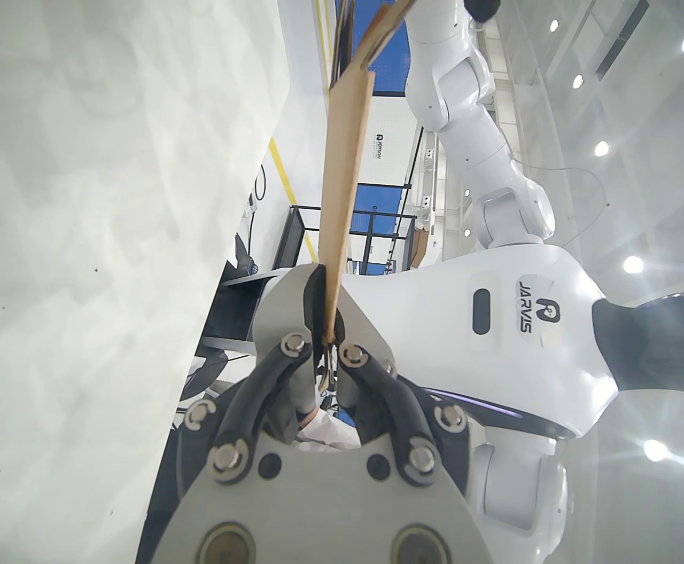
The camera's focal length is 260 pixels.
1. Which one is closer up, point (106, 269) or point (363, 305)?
point (106, 269)
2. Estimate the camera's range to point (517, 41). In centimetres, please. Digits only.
412.0
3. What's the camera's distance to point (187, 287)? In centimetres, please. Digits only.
33.1
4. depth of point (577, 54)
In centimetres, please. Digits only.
309.7
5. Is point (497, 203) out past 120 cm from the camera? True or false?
False.
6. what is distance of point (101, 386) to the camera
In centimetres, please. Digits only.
22.3
